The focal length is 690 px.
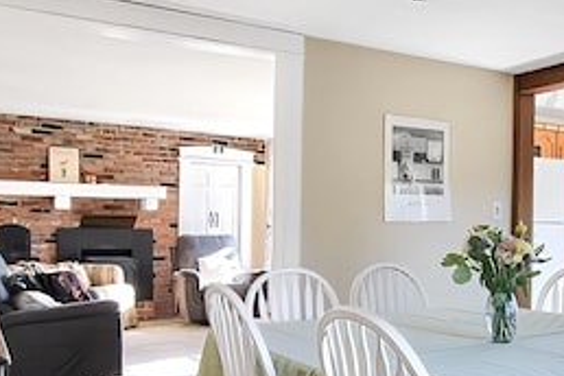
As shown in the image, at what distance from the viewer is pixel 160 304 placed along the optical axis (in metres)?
8.83

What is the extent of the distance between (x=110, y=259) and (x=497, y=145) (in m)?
5.05

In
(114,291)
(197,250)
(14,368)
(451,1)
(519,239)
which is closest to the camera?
(519,239)

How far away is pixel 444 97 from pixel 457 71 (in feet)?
0.77

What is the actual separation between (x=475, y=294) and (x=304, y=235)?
1.49 meters

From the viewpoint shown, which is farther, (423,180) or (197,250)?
(197,250)

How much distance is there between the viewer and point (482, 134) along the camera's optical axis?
5142 mm

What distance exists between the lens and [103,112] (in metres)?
8.36

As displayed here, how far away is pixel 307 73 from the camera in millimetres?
4561

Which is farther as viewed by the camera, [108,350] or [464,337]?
[108,350]

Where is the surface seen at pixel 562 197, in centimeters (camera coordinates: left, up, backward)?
(-242, -7, -569)

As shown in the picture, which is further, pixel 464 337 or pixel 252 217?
pixel 252 217

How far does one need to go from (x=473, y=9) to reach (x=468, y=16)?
124 mm

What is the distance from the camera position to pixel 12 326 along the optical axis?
469 cm

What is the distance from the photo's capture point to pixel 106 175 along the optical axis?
28.9 feet

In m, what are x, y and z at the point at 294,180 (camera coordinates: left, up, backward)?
(-0.09, 0.04, -4.45)

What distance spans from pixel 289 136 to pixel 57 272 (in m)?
2.99

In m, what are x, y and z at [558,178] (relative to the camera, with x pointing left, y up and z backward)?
(-2.37, 0.10, -5.67)

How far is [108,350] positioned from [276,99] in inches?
81.5

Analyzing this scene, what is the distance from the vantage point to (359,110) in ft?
15.4

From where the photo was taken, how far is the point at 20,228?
8.27 metres

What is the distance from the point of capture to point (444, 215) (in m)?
4.95

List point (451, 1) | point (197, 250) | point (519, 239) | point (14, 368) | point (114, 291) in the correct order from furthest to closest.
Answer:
1. point (197, 250)
2. point (114, 291)
3. point (14, 368)
4. point (451, 1)
5. point (519, 239)
